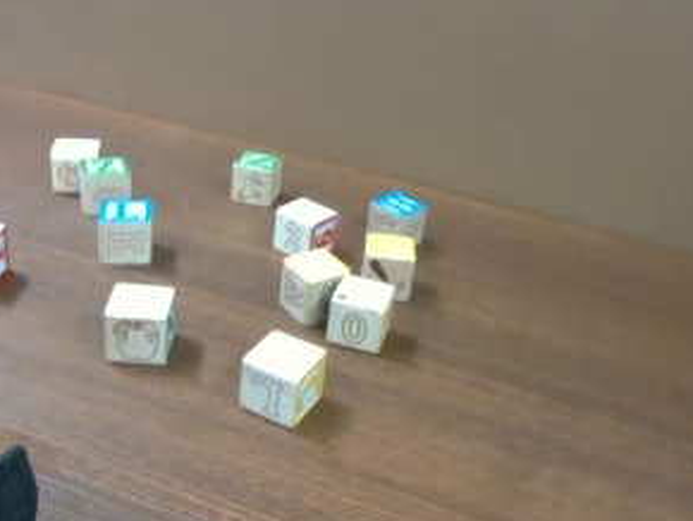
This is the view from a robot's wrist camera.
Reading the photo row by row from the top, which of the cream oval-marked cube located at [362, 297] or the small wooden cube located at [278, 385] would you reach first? the cream oval-marked cube
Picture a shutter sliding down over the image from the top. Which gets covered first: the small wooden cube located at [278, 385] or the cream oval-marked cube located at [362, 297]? the cream oval-marked cube
